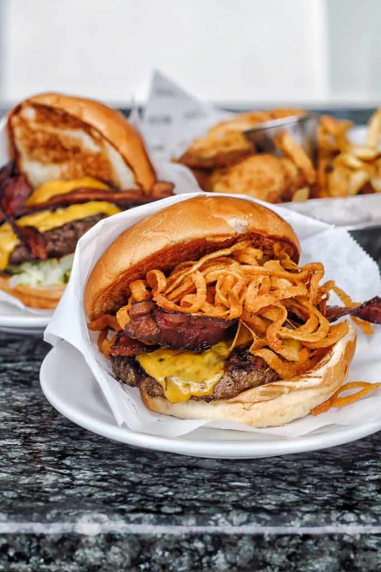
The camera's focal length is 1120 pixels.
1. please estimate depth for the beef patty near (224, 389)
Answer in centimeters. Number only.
47.2
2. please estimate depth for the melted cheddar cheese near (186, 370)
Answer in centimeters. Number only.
47.6
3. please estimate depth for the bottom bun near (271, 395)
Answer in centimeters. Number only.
47.2
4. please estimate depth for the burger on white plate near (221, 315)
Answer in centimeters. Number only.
47.7
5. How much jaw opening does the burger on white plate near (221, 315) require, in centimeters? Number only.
9.9
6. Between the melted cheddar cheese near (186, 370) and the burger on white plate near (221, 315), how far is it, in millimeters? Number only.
28
